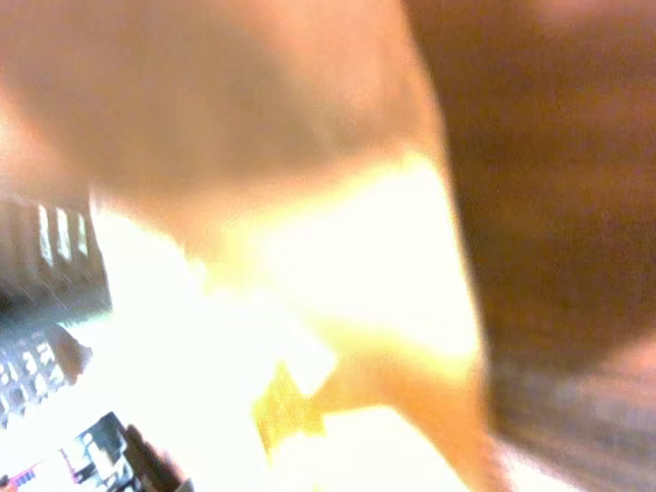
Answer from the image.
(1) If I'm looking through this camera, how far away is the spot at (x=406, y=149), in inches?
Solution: 2.7
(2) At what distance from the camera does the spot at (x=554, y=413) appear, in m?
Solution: 0.071
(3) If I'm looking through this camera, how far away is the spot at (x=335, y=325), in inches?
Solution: 3.6
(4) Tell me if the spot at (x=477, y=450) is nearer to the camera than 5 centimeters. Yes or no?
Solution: no
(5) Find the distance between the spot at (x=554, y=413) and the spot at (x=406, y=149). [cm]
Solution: 4.7
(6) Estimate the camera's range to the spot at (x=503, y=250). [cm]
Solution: 6.6
